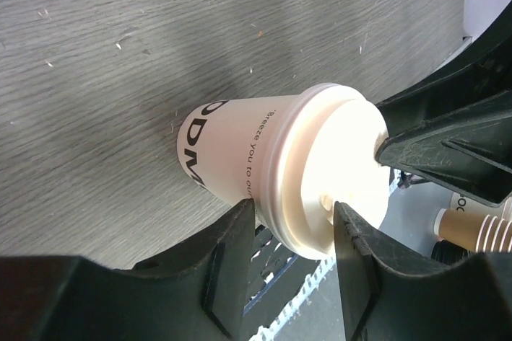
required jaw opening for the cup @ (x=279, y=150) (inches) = 3.9
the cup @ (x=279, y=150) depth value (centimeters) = 13.6
